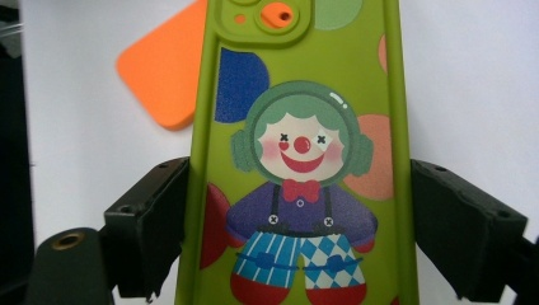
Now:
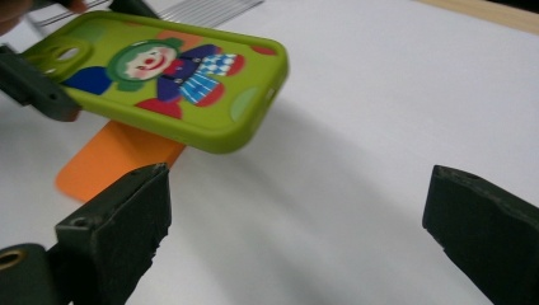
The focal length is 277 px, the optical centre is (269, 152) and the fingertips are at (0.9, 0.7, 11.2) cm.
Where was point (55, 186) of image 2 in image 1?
[115, 66]
